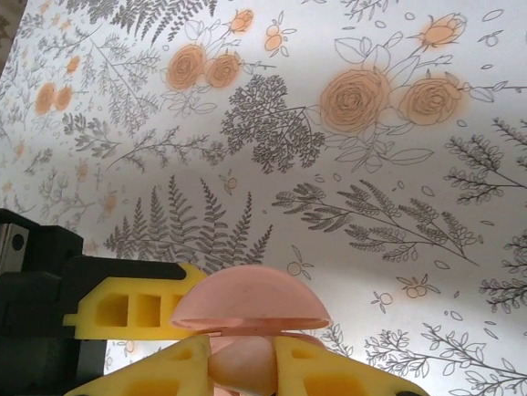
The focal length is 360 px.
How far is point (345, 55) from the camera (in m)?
0.216
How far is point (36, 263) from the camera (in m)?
0.136
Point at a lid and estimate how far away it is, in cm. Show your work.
Pixel: (258, 300)
Edges: (182, 298), (320, 301)
Span in the image = sqrt((320 - 182)^2 + (301 - 298)^2) = 138 px
Real span ≈ 4.0 cm
Depth = focal length * real span / span in the image = 360 * 4.0 / 138 = 10.4 cm
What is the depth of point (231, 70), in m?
0.263
